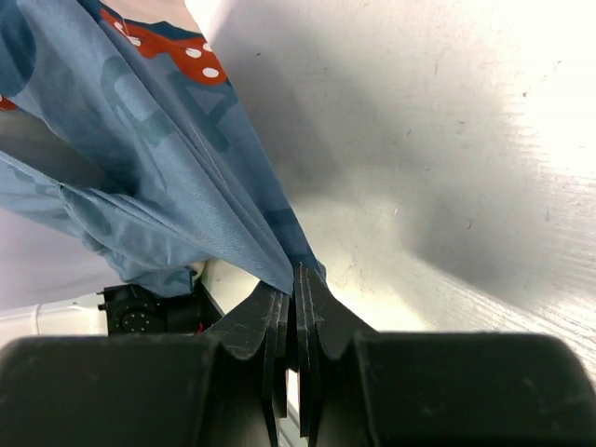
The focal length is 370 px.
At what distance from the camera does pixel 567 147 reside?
14.5 cm

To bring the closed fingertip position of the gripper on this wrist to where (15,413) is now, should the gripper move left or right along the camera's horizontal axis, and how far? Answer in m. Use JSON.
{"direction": "left", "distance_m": 0.018}

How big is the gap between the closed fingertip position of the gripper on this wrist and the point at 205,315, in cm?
45.3

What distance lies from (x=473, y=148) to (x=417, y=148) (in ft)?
0.11

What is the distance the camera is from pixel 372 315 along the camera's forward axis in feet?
0.82

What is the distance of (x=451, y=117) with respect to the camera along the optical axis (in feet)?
0.61

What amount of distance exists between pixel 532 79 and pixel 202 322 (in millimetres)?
535

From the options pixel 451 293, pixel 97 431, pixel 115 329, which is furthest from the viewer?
pixel 115 329

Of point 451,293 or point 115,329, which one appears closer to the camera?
point 451,293

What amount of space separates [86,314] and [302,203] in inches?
14.60

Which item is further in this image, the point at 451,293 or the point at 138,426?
the point at 451,293

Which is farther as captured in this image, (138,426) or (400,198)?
(400,198)

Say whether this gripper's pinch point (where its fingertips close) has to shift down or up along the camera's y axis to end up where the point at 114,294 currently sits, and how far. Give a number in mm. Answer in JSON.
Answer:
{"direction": "down", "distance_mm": 83}

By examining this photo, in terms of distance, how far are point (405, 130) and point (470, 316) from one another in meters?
0.11

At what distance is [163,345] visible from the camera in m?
0.03

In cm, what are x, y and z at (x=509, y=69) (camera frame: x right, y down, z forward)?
(9.8, -7.0, 16.1)

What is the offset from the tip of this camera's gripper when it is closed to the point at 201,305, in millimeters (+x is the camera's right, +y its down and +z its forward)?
(-143, 110, 410)

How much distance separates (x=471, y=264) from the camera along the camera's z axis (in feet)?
0.61

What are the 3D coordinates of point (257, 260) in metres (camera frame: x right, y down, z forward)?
(-0.013, 0.012, 0.122)

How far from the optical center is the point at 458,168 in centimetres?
18.7

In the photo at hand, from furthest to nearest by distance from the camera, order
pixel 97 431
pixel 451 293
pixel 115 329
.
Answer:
pixel 115 329, pixel 451 293, pixel 97 431

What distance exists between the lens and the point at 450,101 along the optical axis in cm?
18.7

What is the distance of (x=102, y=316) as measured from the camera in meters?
0.49

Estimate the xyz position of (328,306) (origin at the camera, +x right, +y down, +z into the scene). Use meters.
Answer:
(0.009, 0.022, 0.093)

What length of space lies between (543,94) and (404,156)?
7.8 cm

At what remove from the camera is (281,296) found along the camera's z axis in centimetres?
10.8

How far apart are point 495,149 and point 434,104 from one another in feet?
0.14
